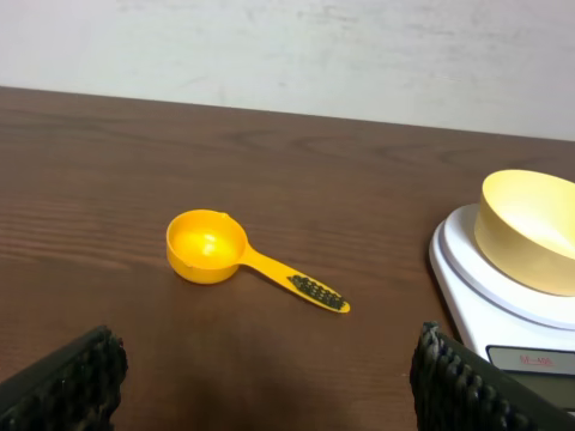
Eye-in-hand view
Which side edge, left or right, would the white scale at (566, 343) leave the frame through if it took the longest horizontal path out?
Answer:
left
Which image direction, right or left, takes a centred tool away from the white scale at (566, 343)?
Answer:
left
